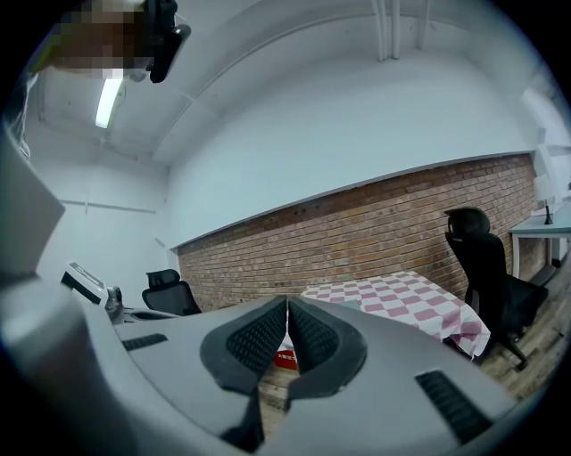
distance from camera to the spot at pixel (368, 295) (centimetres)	62.7
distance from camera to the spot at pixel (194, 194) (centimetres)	160.4
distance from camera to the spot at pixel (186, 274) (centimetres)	187.3
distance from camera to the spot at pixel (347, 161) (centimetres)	84.5
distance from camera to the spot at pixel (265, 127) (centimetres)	115.6
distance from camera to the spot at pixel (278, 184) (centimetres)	105.9
